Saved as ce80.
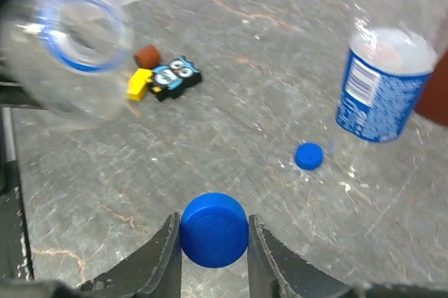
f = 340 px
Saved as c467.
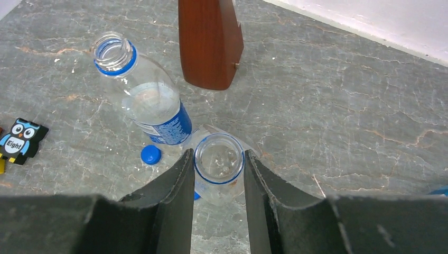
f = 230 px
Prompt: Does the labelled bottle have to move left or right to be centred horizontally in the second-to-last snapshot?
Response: left

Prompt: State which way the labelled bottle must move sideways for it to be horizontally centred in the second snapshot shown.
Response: right

